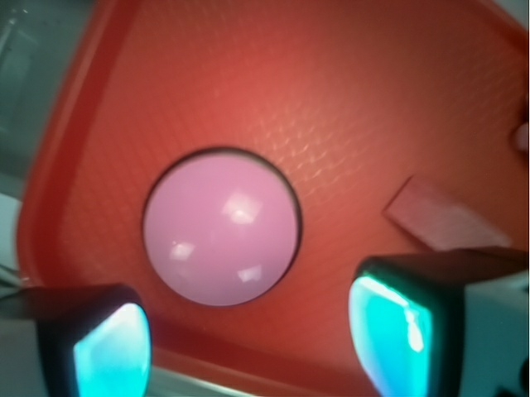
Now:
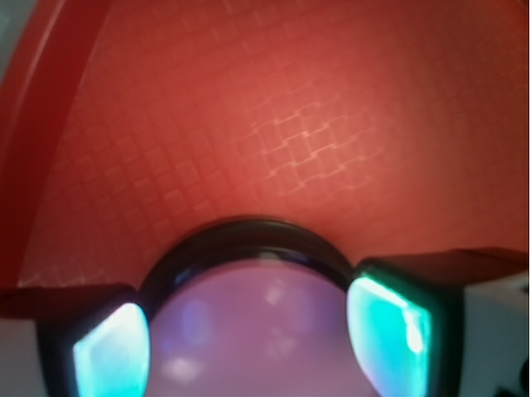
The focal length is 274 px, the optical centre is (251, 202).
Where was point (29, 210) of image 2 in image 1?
[77, 154]
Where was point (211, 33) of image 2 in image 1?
[191, 39]
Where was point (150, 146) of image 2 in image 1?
[155, 110]
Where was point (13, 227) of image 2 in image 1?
[66, 164]
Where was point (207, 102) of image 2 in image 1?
[190, 81]
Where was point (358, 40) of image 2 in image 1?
[287, 36]
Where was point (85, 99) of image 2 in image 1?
[114, 84]
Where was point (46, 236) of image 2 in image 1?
[87, 173]
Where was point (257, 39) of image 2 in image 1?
[220, 40]
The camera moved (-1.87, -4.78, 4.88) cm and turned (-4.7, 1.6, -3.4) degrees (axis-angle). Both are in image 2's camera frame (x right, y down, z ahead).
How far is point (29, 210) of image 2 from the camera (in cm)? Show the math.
In image 1: (77, 154)
Lens distortion: too large to triangulate
Depth ≈ 9.5 cm
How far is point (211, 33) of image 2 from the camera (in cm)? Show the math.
In image 1: (191, 39)
Lens distortion: too large to triangulate
Depth ≈ 9.7 cm
